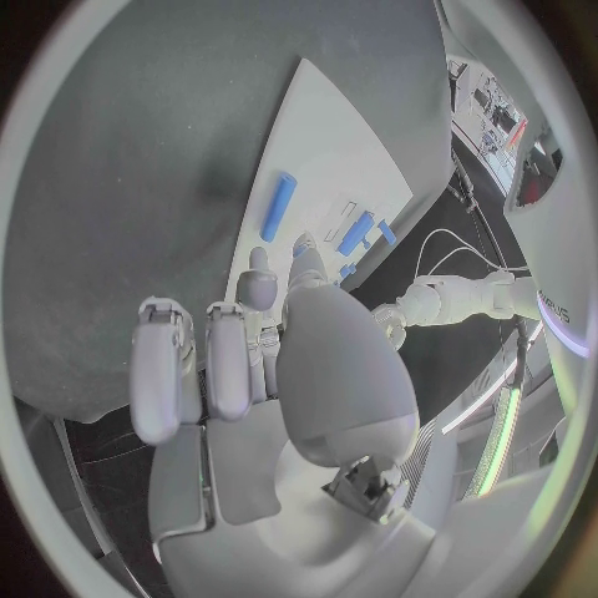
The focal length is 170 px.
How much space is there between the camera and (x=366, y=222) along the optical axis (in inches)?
8.09

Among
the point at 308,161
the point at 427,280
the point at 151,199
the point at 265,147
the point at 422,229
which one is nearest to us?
the point at 151,199

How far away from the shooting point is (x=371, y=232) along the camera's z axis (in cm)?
31.5

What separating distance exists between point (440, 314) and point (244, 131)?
1.722ft

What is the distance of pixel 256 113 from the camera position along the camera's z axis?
7.6cm

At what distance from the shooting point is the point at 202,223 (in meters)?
0.112

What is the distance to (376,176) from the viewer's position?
0.600 ft

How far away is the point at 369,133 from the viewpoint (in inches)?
4.91

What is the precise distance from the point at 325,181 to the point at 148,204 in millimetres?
149

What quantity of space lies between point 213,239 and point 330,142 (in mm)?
120

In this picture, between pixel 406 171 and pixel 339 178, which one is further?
pixel 406 171

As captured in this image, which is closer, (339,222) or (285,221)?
(285,221)

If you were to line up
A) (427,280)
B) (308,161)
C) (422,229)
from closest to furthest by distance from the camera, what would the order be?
(308,161)
(427,280)
(422,229)

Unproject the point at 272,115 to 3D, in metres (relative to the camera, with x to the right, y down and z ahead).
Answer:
(-0.013, -0.093, 0.081)

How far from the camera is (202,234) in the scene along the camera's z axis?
119 millimetres

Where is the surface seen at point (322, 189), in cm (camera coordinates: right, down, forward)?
(3.0, -8.8, 15.5)

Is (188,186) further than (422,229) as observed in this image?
No

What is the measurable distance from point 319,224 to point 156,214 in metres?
0.169

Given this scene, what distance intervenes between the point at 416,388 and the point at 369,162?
1.248 m

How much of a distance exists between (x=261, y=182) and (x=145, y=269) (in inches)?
4.23

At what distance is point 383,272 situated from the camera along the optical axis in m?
0.769

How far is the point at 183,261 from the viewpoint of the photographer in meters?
0.124

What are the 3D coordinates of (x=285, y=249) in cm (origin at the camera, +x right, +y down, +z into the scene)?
(-0.8, -4.8, 20.3)
